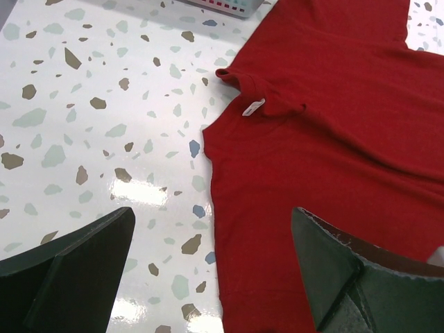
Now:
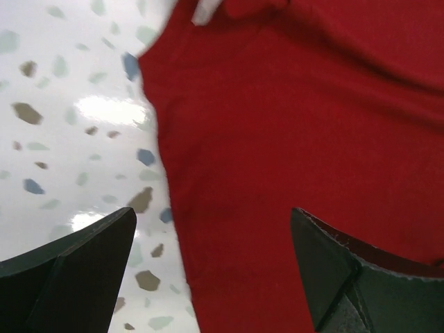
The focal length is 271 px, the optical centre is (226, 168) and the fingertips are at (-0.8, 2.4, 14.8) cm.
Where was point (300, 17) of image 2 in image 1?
[312, 117]
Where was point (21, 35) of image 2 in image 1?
[127, 126]
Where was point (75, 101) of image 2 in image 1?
[155, 168]
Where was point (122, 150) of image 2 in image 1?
[183, 205]
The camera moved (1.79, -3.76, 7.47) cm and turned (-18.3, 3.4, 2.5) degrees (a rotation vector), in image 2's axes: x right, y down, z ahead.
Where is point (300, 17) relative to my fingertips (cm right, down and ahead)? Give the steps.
Same point in image 1: (312, 117)
Lens distortion: small
With the camera's turn undone = (312, 117) rotated by (18.3, -3.4, -2.5) degrees = (299, 16)
Disparity in x = 299 - 300 = -1 px, too small to triangulate
Depth by eye: about 23.2 cm
Right of the camera: about 6.4 cm
Down from the camera: about -13.1 cm
From the fingertips = (right, down, depth) - fingertips = (6.4, -13.1, 23.2) - (-0.8, 2.4, 14.8) = (7.2, -15.5, 8.4) cm
Would the fingertips close on that exact spot? no
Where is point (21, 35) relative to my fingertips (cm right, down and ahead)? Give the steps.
Same point in image 1: (127, 126)
Lens distortion: small
With the camera's turn undone = (127, 126) rotated by (18.3, -3.4, -2.5) degrees = (92, 32)
Disparity in x = 92 - 21 = 71 px
Pixels from centre = 92 - 226 = -134 px
Depth = (focal length * move right - pixels from centre * move ahead) / disparity = (271 * 1.79 - (-134) * 7.47) / 71 = (485.09 - (-1000.98)) / 71 = 1486.07 / 71 = 20.9 cm
Right of the camera: about -16.1 cm
Down from the camera: about -10.3 cm
From the fingertips = (right, down, depth) - fingertips = (-16.1, -10.3, 20.9) - (-0.8, 2.4, 14.8) = (-15.3, -12.7, 6.1) cm
Would the fingertips close on that exact spot? no
